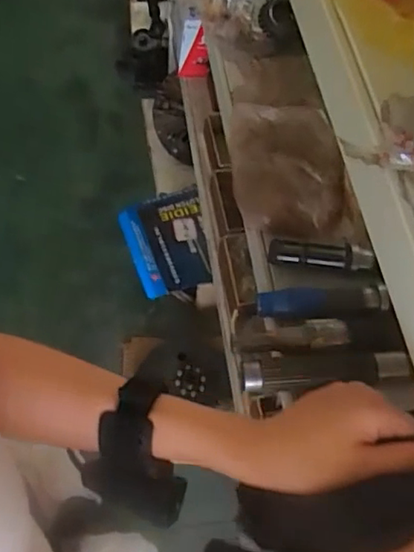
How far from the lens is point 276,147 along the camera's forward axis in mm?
801

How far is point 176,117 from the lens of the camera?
1561 mm

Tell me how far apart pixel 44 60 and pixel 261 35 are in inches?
47.37

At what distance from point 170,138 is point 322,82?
1.186 meters

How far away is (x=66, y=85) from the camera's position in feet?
5.879

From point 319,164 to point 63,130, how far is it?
3.842 ft

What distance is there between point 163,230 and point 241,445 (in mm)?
1115

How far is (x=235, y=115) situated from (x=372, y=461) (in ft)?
1.996

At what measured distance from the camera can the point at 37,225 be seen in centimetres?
160.8

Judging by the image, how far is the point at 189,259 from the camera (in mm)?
1401

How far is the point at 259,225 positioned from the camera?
2.475ft

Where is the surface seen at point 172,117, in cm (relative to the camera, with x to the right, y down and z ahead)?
(-10.4, -46.7, 156.5)

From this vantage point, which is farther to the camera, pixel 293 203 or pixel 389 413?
pixel 293 203

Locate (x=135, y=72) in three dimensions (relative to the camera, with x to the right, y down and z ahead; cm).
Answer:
(-23.7, -66.9, 174.0)

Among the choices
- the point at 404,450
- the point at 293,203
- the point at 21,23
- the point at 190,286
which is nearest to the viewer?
the point at 404,450

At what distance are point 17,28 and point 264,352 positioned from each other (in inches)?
66.53

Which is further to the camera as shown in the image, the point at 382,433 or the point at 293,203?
the point at 293,203

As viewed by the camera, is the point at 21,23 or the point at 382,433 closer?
the point at 382,433

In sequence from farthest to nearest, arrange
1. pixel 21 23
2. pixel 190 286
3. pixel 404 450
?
pixel 21 23 > pixel 190 286 > pixel 404 450

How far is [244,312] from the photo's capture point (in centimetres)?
104.8

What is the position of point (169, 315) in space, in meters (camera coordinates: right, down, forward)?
(-0.105, 0.100, 1.477)

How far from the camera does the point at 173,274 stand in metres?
1.371

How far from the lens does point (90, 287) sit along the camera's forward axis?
61.33 inches
